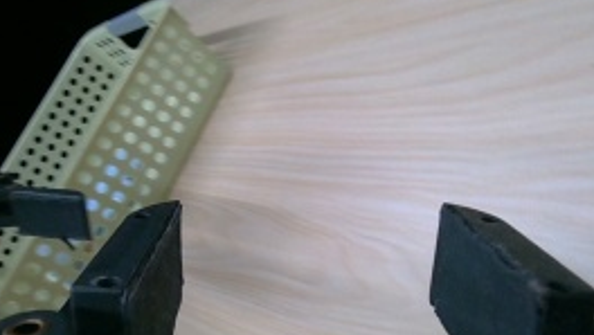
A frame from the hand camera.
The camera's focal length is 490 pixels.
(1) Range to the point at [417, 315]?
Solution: 20.6 centimetres
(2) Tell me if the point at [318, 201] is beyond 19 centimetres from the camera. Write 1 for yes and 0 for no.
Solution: 1
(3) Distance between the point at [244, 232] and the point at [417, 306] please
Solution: 13.5 centimetres
